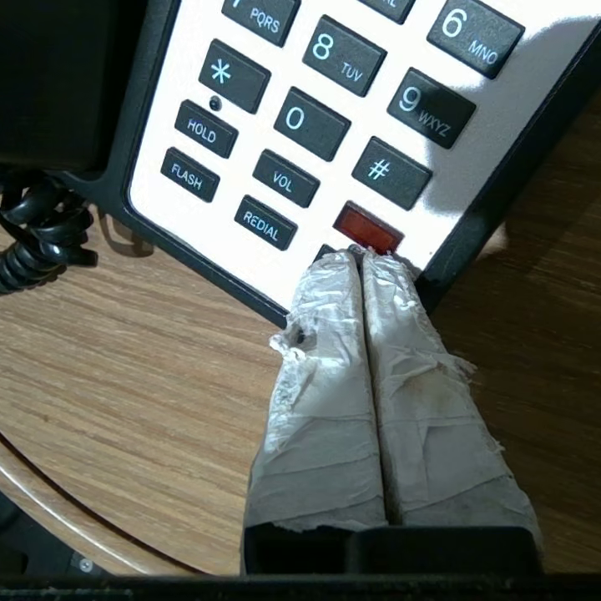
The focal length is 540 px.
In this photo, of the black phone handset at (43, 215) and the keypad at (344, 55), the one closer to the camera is the keypad.
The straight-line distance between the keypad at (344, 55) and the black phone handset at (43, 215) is 9.6 cm.
